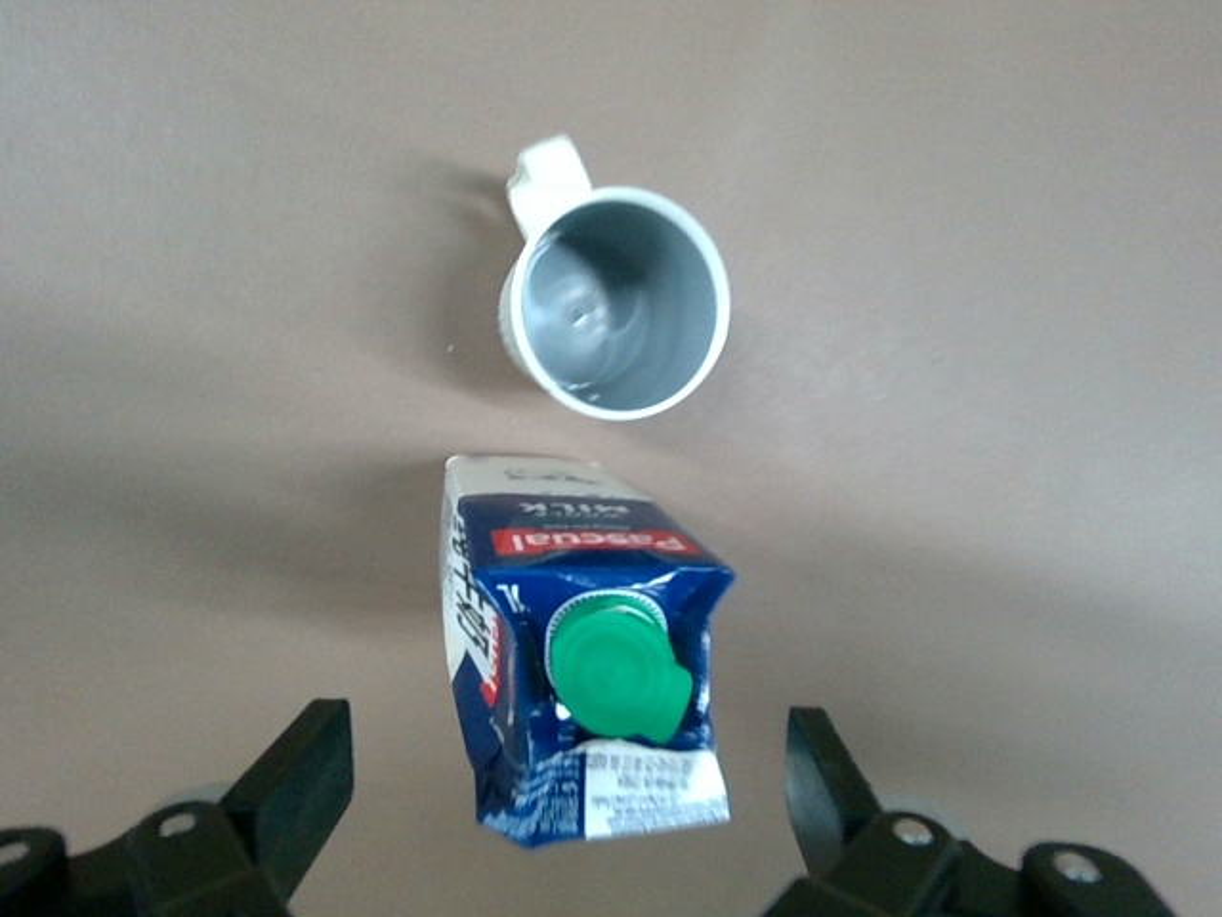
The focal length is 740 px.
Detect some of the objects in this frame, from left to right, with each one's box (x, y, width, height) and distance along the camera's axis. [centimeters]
blue milk carton: [441, 457, 292, 391], 17.9 cm
white mug: [500, 136, 229, 284], 36.4 cm

